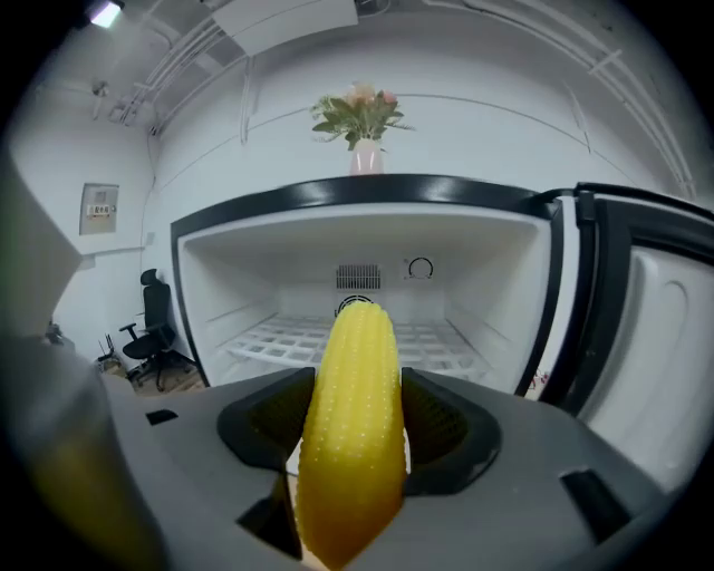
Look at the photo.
Query: How far back from the lens is the corn at <351, 429> (mm)?
Result: 65 millimetres.
Query: How far back from the lens is the spot at <408, 216> (mm)?
Result: 113 millimetres.
Query: How far back from the lens is the spot at <242, 199> (mm)?
Result: 123 millimetres.
